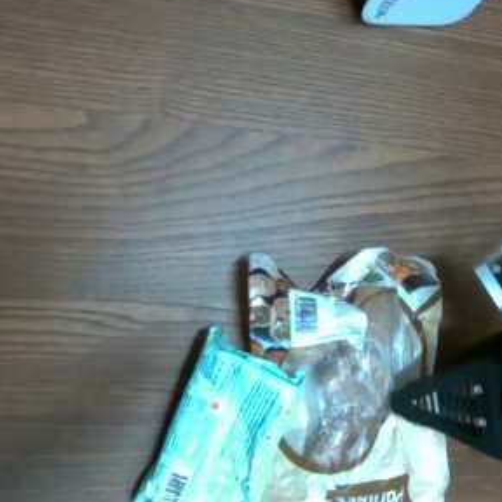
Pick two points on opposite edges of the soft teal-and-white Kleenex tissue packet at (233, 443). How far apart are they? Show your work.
Real size ≈ 6.9 cm
Edge pixels: (174, 418), (271, 460)
Size in the image = √((271 - 174)² + (460 - 418)²) = 106 px
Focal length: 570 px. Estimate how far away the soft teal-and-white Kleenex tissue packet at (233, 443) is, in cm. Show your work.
Distance = focal length · real size / size in the image = 570 · 6.9 / 106 = 37.1 cm
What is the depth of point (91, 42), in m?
0.365
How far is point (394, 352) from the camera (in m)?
0.387
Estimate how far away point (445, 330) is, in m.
0.432
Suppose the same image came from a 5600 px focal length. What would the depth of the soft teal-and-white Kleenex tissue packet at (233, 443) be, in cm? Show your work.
Distance = focal length · real size / size in the image = 5600 · 6.9 / 106 = 364.5 cm
